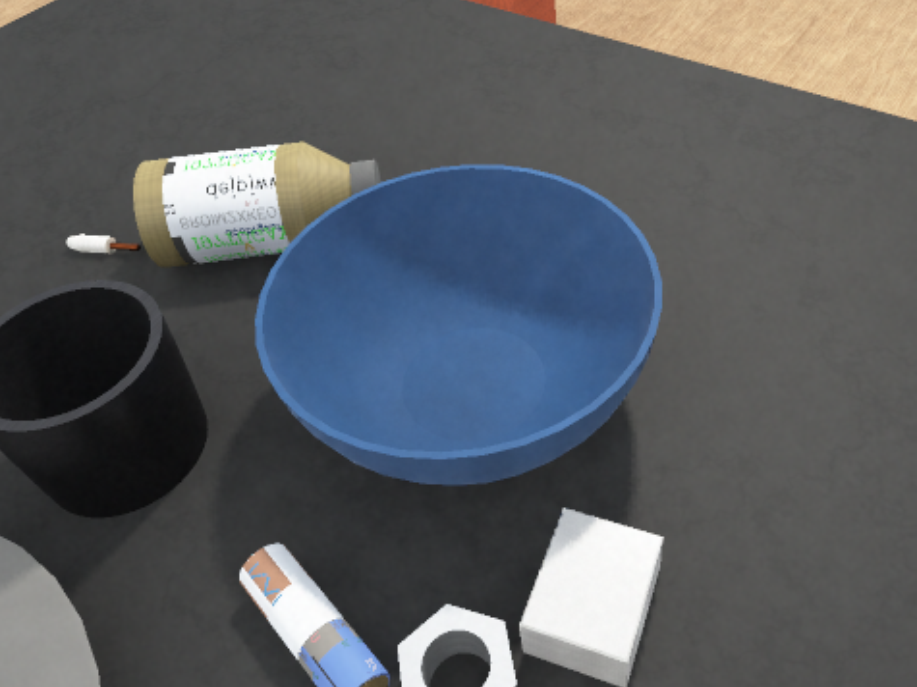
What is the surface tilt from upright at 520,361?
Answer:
90 deg
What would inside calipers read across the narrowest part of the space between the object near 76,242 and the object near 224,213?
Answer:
0.019 m
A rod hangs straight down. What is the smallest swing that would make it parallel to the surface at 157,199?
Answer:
53 deg
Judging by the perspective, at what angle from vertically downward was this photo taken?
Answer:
42 deg
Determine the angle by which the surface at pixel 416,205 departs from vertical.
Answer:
16 deg
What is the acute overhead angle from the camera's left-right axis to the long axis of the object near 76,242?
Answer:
13 deg
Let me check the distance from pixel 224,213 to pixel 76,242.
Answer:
0.112 m
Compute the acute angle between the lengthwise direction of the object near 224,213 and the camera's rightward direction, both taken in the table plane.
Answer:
4 deg
